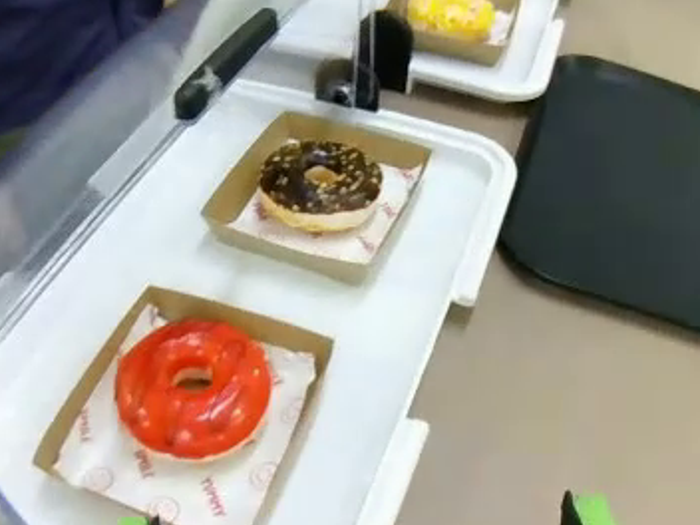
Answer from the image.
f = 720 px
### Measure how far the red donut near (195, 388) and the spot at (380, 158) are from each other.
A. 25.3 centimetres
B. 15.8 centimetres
A

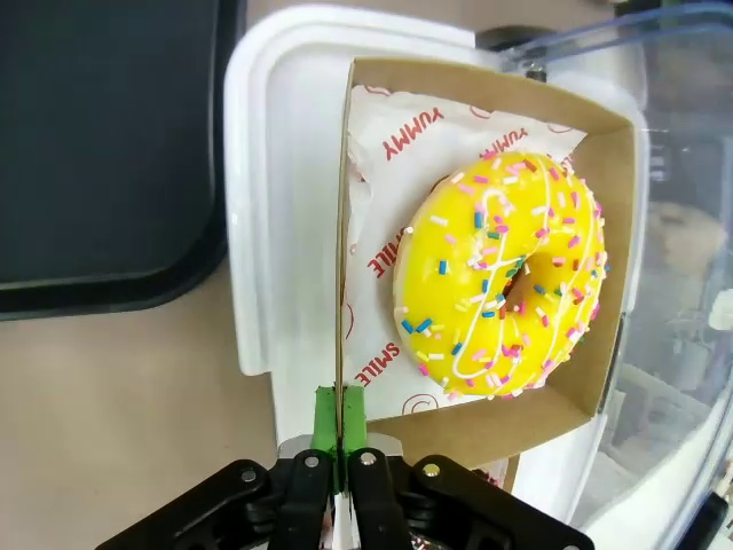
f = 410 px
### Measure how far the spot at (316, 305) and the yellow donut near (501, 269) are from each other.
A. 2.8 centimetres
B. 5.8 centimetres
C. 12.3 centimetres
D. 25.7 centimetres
C

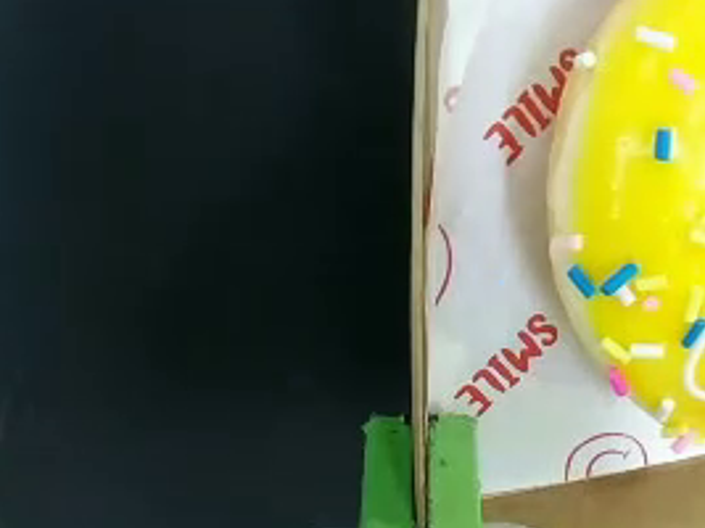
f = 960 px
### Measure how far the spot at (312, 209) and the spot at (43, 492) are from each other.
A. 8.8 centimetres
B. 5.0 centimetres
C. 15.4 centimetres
A

